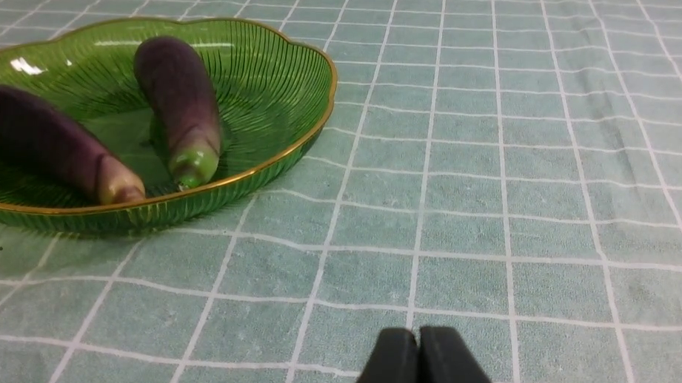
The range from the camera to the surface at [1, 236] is 0.38m.
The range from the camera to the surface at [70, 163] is 0.39m.
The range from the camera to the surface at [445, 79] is 0.53m.
